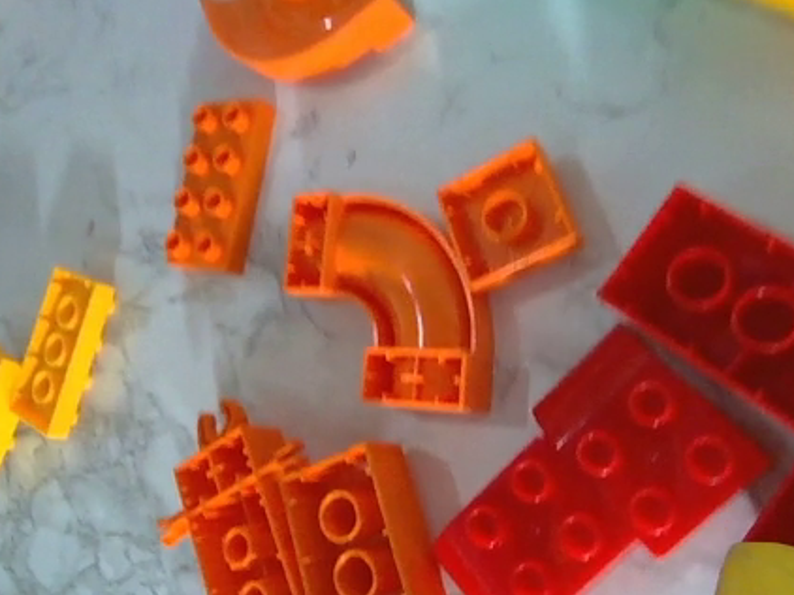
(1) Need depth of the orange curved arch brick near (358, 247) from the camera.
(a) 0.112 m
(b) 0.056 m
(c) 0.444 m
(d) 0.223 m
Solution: d
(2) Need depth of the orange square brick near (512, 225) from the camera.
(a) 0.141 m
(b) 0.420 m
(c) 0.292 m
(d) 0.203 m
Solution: d
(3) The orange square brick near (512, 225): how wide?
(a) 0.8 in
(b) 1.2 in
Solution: b
